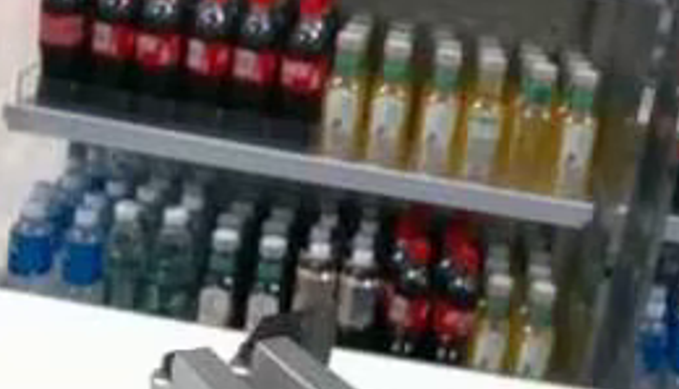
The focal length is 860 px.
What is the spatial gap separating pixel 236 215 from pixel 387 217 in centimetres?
25.9

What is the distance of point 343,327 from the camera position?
4.561 feet

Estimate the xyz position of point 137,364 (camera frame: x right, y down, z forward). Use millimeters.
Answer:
(-124, 105, 579)

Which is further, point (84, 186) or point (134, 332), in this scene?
point (84, 186)

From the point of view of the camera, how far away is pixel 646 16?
1172mm

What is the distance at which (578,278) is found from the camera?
134.0 centimetres

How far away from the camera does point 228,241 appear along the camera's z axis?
1.374 meters

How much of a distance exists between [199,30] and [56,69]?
0.225 metres

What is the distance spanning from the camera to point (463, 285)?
4.409 feet

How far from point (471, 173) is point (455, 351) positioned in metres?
0.290

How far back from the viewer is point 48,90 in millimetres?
1350

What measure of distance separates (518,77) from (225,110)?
0.455 m

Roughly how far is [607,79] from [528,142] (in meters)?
0.158

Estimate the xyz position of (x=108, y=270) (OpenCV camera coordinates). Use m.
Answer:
(-0.344, 0.111, 1.393)

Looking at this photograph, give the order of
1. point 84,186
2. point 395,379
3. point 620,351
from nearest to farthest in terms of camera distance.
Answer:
point 395,379 < point 620,351 < point 84,186

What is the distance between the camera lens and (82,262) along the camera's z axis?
137.8cm

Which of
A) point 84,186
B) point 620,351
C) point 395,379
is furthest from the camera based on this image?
point 84,186

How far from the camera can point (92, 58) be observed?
52.54 inches

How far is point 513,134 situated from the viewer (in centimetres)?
130.5

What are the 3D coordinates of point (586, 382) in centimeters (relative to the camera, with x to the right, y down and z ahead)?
(37.4, 28.3, 129.1)

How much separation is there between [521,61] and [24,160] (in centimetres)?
91.0

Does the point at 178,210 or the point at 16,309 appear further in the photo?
the point at 178,210
